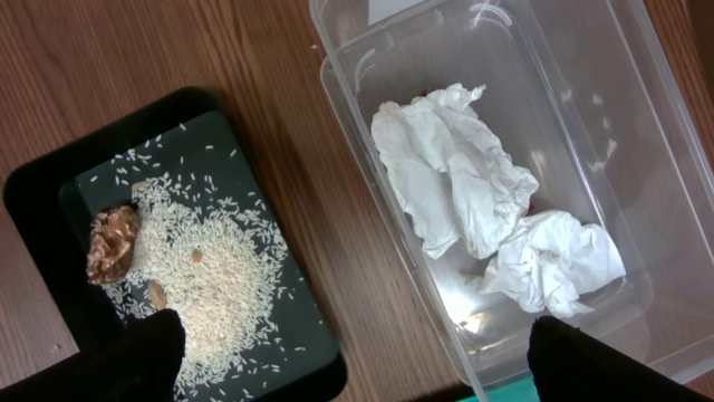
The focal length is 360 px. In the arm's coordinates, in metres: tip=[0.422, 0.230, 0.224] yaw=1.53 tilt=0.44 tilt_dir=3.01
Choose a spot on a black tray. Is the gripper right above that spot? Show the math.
Black tray: pixel (52, 206)
Spot straight below the gripper: (345, 234)
Offset right in the image ≈ -0.253 m
Offset up in the image ≈ 0.022 m
Image right, in the arm's axes = (cos(yaw), sin(yaw)) = (cos(1.53), sin(1.53)) = (0.041, 0.999)
Image up, in the arm's axes = (-sin(yaw), cos(yaw)) = (-0.999, 0.041)
Move = offset right × image right + offset up × image up = -0.253 × (0.041, 0.999) + 0.022 × (-0.999, 0.041) = (-0.032, -0.252) m
New position = tip + move = (0.422, 0.230) + (-0.032, -0.252) = (0.390, -0.022) m
Distance to move = √((-0.032)² + (-0.252)²) = 0.254 m
Lined up (within 0.02 m)? 0.254 ≥ 0.02, so no
